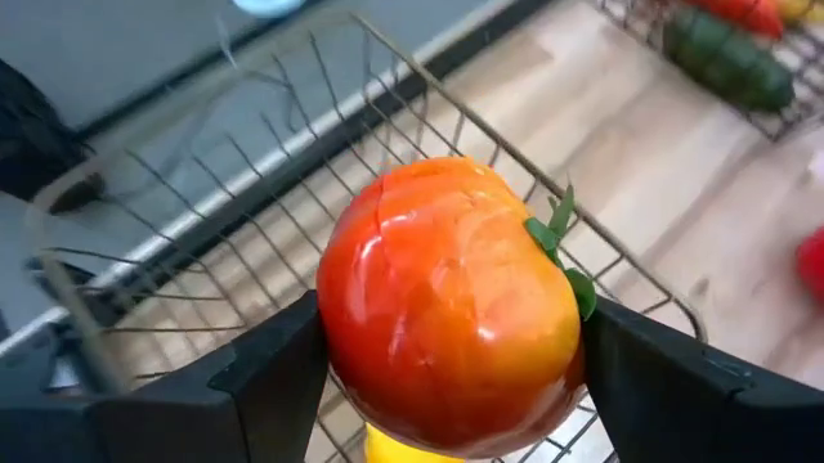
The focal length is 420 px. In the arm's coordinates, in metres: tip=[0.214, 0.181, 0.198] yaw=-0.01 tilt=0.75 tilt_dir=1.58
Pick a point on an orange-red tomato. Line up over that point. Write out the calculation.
Orange-red tomato: pixel (449, 306)
Going straight down, the gripper lands at: (454, 307)
Error right in the image: about -0.003 m
Error up in the image: about -0.006 m
Image right, in the arm's axes = (cos(yaw), sin(yaw)) = (cos(-0.01), sin(-0.01)) = (1.000, -0.010)
Image up, in the arm's axes = (-sin(yaw), cos(yaw)) = (0.010, 1.000)
Move = error right * image right + error up * image up = -0.003 * (1.000, -0.010) + (-0.006) * (0.010, 1.000) = (-0.003, -0.006) m
New position = tip + move = (0.214, 0.181) + (-0.003, -0.006) = (0.211, 0.175) m
Length of the move = sqrt((-0.003)^2 + (-0.006)^2) = 0.007 m
Lined up before moving (within 0.02 m)? 0.007 < 0.02, so yes
